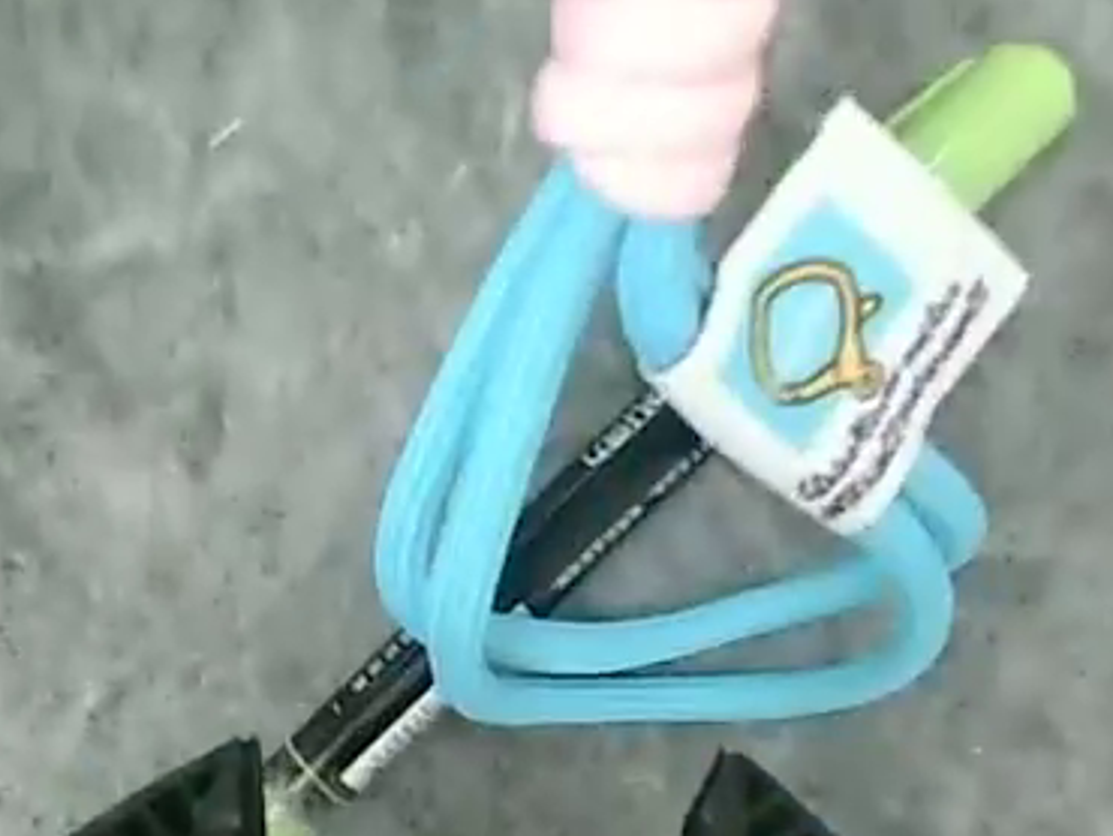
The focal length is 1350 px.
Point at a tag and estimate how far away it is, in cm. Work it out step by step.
Pixel: (861, 296)
Edges: (748, 469), (940, 181)
Size in pixels = √((940 - 748)² + (469 - 181)²) = 346 px
Real size ≈ 3.5 cm
Distance from the camera = focal length × real size / size in pixels = 1350 × 3.5 / 346 = 13.7 cm
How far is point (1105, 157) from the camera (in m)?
0.158
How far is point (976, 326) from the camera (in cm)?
14.5
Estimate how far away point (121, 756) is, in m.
0.158
